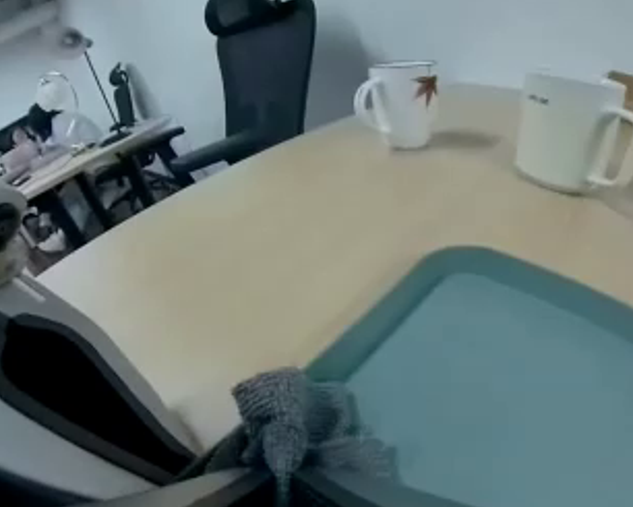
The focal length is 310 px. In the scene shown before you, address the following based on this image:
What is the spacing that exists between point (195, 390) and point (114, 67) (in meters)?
3.332

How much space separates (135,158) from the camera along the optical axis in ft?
4.662

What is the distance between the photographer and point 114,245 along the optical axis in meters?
0.302

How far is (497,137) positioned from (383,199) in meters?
0.235

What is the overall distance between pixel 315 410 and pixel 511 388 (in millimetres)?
88

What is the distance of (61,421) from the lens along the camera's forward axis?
62mm

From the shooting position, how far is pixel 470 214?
239mm

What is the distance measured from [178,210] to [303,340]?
0.830ft

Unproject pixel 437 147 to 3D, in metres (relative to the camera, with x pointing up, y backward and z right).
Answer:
(0.130, -0.370, 0.145)

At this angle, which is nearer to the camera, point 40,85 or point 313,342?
point 313,342

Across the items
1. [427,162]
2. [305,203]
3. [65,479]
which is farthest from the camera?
[427,162]

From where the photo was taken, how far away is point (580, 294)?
14.0cm

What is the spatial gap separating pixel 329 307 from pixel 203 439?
9.9 centimetres

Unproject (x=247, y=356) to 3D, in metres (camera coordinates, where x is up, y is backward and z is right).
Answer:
(-0.054, -0.156, -0.037)

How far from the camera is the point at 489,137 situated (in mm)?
389

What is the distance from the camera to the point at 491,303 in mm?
159

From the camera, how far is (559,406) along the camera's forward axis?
0.347 ft

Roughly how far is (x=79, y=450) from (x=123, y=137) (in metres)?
1.458

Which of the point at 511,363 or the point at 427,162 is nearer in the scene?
the point at 511,363

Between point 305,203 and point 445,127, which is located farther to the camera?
point 445,127

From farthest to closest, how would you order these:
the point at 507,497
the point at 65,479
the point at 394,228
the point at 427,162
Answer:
the point at 427,162 → the point at 394,228 → the point at 507,497 → the point at 65,479

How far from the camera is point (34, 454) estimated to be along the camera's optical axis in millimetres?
49

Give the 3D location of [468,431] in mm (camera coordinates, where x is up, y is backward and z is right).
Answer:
(-68, -105, 63)
